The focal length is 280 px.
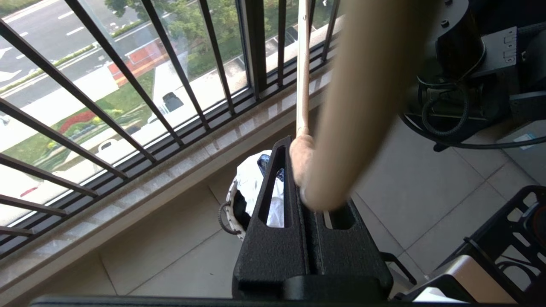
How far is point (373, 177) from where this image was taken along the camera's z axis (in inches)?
58.85
